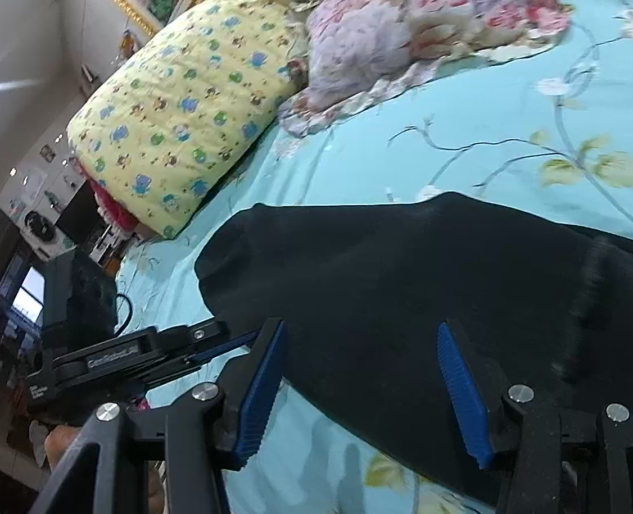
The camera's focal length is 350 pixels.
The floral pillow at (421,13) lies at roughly 0.339 m from the camera.
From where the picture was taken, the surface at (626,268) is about 0.112 m away.
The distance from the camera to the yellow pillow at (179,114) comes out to 0.543 m.
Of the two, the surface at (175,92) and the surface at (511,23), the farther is the surface at (175,92).
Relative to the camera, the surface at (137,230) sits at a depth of 0.585 m.
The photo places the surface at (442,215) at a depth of 0.209 m.
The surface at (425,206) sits 0.229 m from the camera.
